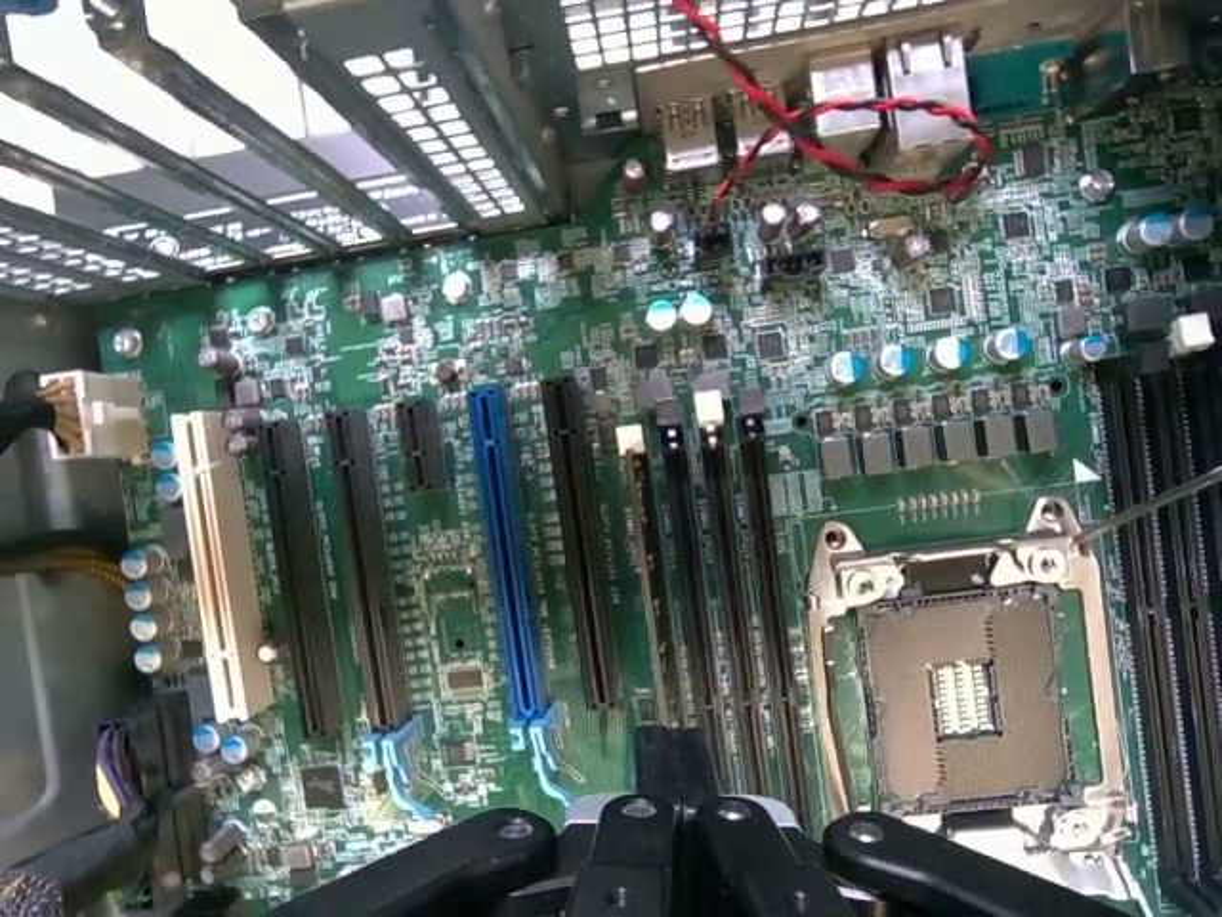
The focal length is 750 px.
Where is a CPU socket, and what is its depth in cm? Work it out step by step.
Pixel: (967, 696)
Edge pixels: (818, 723), (1114, 695)
Apparent size = √((1114 - 818)² + (723 - 695)²) = 297 px
Actual size ≈ 7.8 cm
Depth = focal length · actual size / apparent size = 750 · 7.8 / 297 = 19.7 cm
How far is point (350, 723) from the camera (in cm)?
21.8
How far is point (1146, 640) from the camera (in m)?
0.191
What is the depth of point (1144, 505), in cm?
16.6
